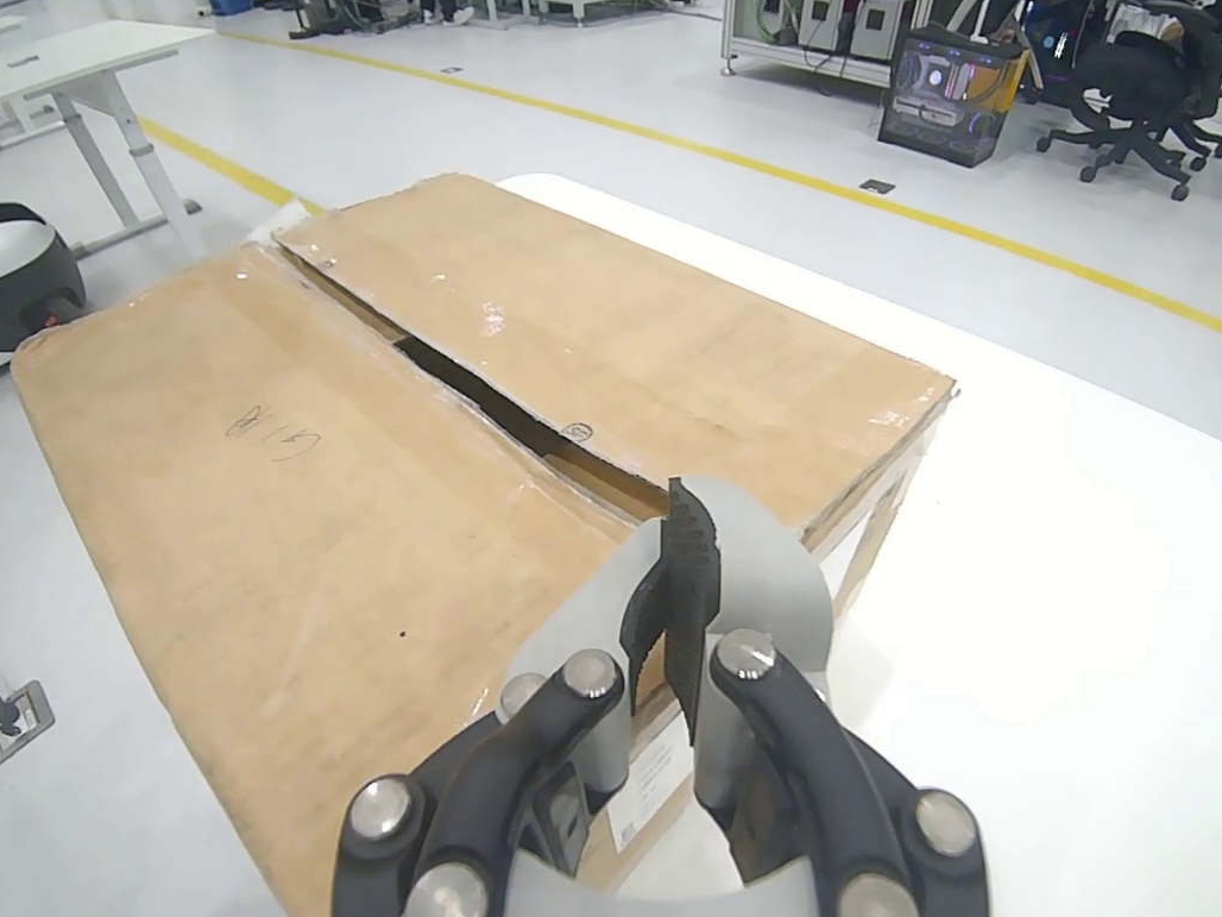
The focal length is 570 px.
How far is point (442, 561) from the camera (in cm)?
15.5
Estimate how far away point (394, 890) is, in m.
0.064
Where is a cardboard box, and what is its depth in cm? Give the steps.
Location: (340, 459)
Endpoints: (145, 669), (726, 283)
Size in the image = √((726 − 145)² + (669 − 283)²) = 698 px
Real size ≈ 23.3 cm
Depth = focal length × real size ÷ size in the image = 570 × 23.3 ÷ 698 = 19.0 cm
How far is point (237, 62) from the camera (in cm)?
336.1
